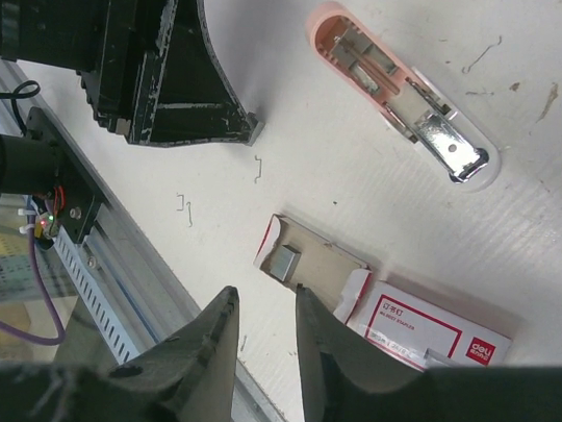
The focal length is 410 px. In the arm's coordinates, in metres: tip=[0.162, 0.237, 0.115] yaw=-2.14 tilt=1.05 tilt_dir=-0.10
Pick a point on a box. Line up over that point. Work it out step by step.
Box: at (296, 256)
Where the gripper would land: (371, 279)
Offset right in the image ≈ -0.054 m
Offset up in the image ≈ 0.012 m
Image right, in the arm's axes = (cos(yaw), sin(yaw)) = (cos(-2.14), sin(-2.14)) = (-0.539, -0.842)
Image up, in the arm's axes = (-sin(yaw), cos(yaw)) = (0.842, -0.539)
Move = offset right · image right + offset up · image up = -0.054 · (-0.539, -0.842) + 0.012 · (0.842, -0.539) = (0.039, 0.039) m
New position = tip + move = (0.162, 0.237) + (0.039, 0.039) = (0.201, 0.276) m
Length of the move = √(0.039² + 0.039²) = 0.055 m
Lined up already (within 0.02 m)? 0.055 ≥ 0.02, so no
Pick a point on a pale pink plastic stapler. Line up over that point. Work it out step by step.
Pale pink plastic stapler: at (398, 90)
Where the gripper would land: (371, 279)
Offset right in the image ≈ 0.019 m
Offset up in the image ≈ 0.094 m
Image right, in the arm's axes = (cos(yaw), sin(yaw)) = (cos(-2.14), sin(-2.14)) = (-0.539, -0.842)
Image up, in the arm's axes = (-sin(yaw), cos(yaw)) = (0.842, -0.539)
Move = offset right · image right + offset up · image up = 0.019 · (-0.539, -0.842) + 0.094 · (0.842, -0.539) = (0.069, -0.067) m
New position = tip + move = (0.162, 0.237) + (0.069, -0.067) = (0.231, 0.170) m
Length of the move = √(0.069² + (-0.067)²) = 0.096 m
Lined up already (within 0.02 m)? 0.096 ≥ 0.02, so no
